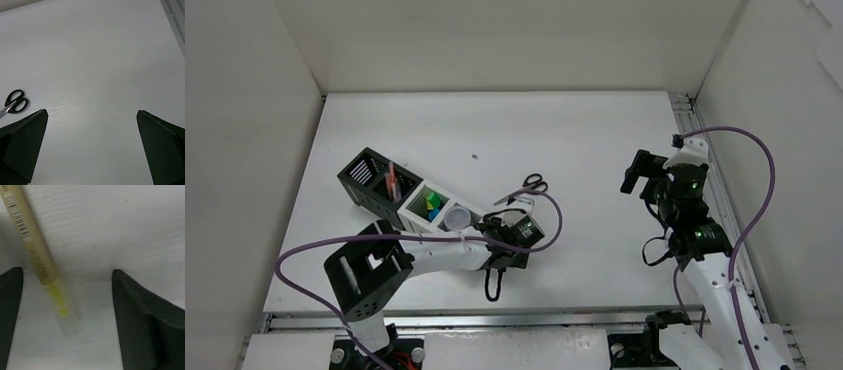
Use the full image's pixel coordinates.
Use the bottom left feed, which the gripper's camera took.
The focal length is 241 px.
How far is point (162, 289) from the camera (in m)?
0.150
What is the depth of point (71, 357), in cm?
16.7
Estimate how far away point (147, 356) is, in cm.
7.6
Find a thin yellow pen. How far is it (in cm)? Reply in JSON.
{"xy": [27, 239], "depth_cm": 14.1}
